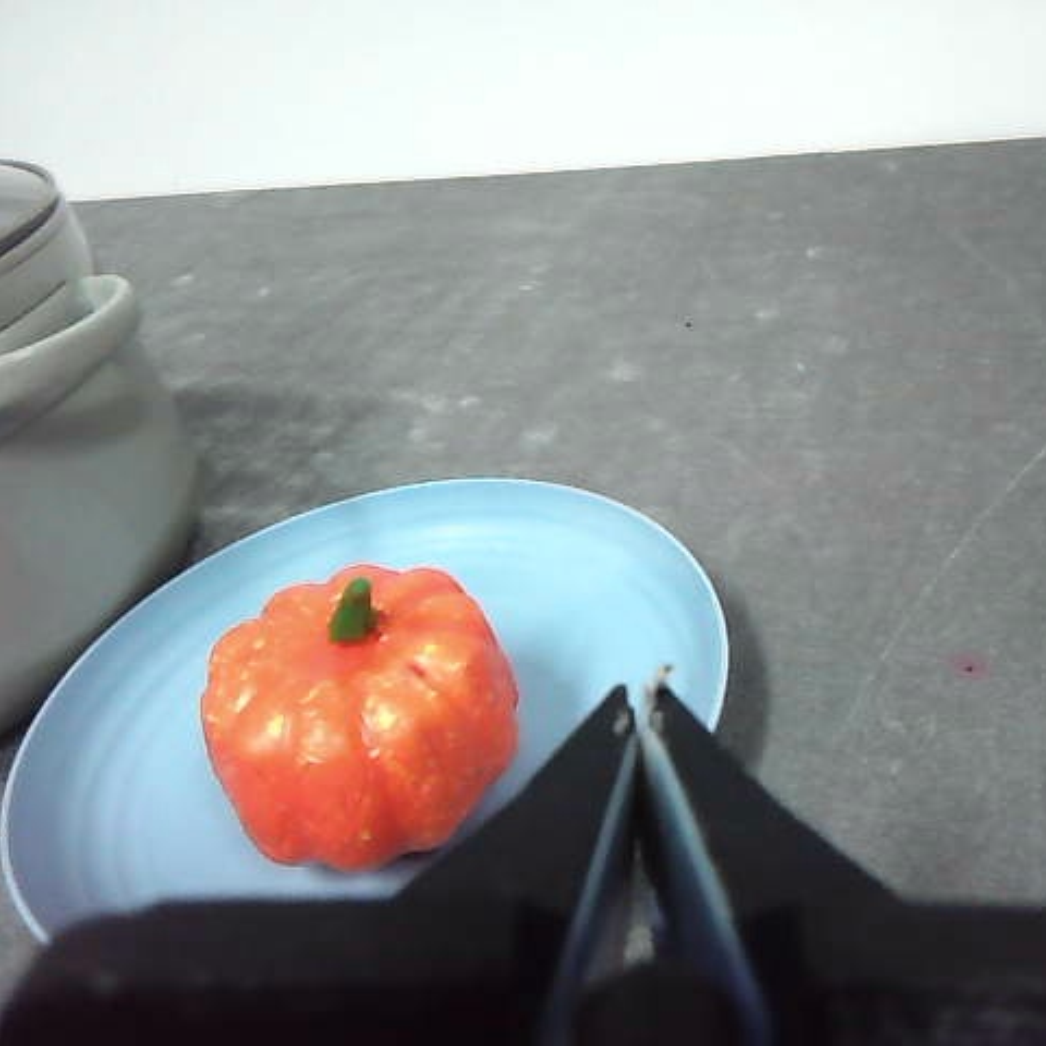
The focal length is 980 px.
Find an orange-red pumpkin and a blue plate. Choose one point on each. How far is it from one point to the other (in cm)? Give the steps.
Orange-red pumpkin: pixel (358, 715), depth ≈ 22.7 cm
Blue plate: pixel (561, 567), depth ≈ 34.0 cm
Gap in the image plane ≈ 4.7 cm
Depth gap = 34.0 − 22.7 = 11.3 cm
Straight-line distance = √(gap in the image plane² + depth gap²) = √(4.7² + 11.3²) = 12.2 cm
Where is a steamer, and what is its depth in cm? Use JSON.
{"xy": [25, 526], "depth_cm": 28.3}
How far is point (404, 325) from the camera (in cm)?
55.1
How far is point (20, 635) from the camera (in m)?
0.289
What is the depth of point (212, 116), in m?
0.805
